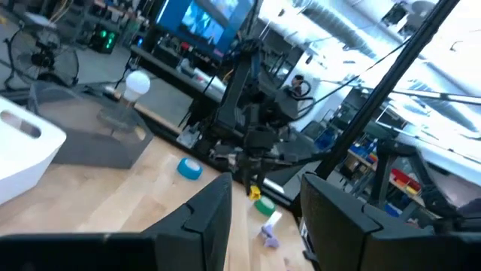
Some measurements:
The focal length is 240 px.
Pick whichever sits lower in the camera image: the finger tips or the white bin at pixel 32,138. the finger tips
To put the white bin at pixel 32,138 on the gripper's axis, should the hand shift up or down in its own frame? down
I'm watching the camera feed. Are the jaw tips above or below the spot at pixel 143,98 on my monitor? below
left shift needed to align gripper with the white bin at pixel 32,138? yes
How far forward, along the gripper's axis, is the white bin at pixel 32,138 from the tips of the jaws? 8.8in
